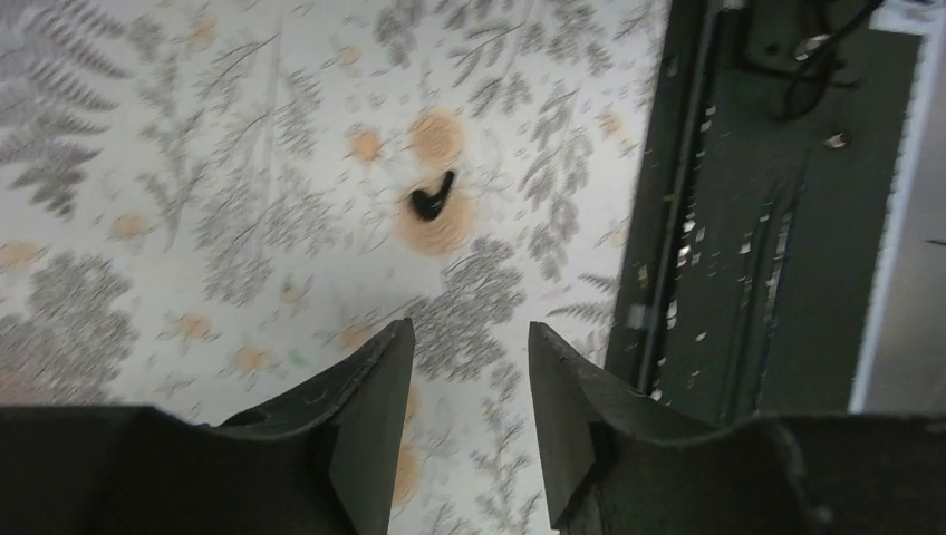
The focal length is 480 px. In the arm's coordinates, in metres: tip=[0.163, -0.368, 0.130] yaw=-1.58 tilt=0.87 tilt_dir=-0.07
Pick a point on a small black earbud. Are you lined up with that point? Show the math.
Small black earbud: at (428, 203)
Where the gripper would land if lowered straight down: (456, 305)
Error right in the picture ≈ -0.016 m
Error up in the picture ≈ 0.056 m
Picture right, in the arm's axes = (cos(yaw), sin(yaw)) = (cos(-1.58), sin(-1.58)) = (-0.009, -1.000)
Picture up, in the arm's axes = (-sin(yaw), cos(yaw)) = (1.000, -0.009)
Move = error right × picture right + error up × picture up = -0.016 × (-0.009, -1.000) + 0.056 × (1.000, -0.009) = (0.056, 0.015) m
Goal = tip + move = (0.163, -0.368) + (0.056, 0.015) = (0.219, -0.353) m
Length of the move = √(0.056² + 0.015²) = 0.058 m
Lined up (within 0.02 m)? 0.058 ≥ 0.02, so no
